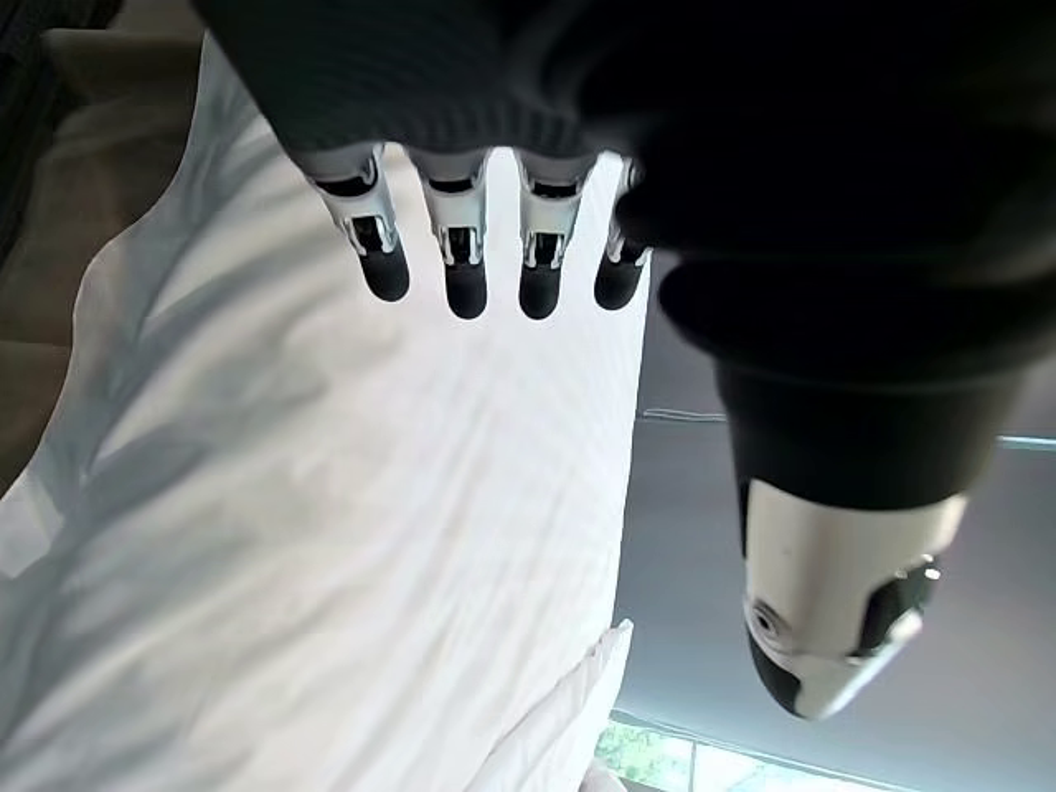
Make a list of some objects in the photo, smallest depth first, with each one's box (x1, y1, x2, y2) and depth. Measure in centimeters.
1. white fabric sheet: [0, 41, 645, 792], 24.1 cm
2. brown fabric: [0, 0, 201, 493], 30.6 cm

